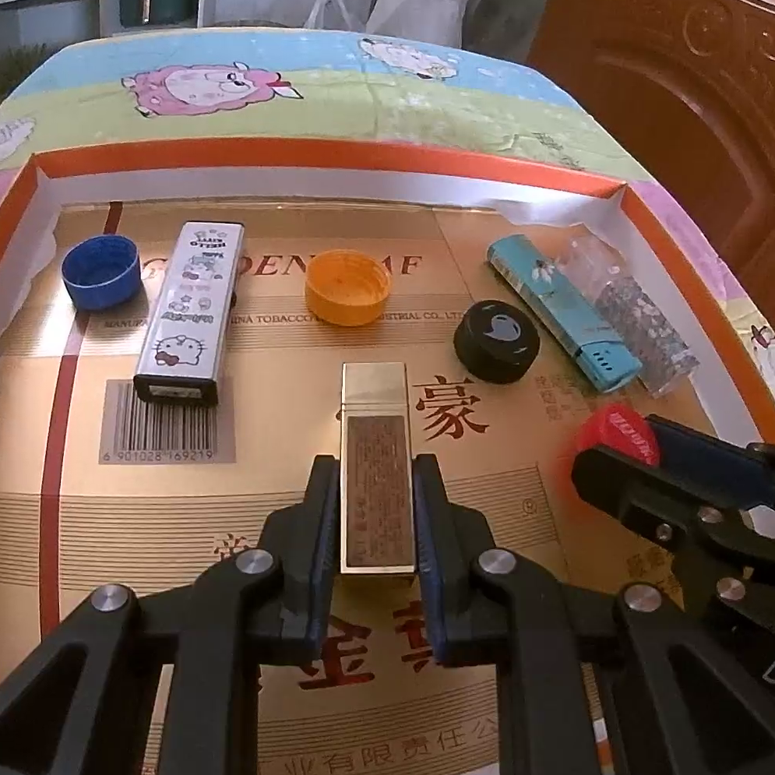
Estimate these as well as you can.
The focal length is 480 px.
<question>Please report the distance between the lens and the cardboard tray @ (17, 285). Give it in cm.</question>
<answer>14 cm.</answer>
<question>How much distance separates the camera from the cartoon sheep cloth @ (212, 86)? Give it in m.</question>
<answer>Around 0.29 m.</answer>
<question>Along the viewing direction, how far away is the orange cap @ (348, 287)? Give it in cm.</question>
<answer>16 cm, roughly.</answer>
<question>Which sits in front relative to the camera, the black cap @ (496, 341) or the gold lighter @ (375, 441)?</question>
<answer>That's the gold lighter.</answer>
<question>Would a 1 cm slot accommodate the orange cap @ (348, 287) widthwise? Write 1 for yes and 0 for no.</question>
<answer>0</answer>
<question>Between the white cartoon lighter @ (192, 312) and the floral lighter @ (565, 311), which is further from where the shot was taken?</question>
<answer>I think the floral lighter.</answer>
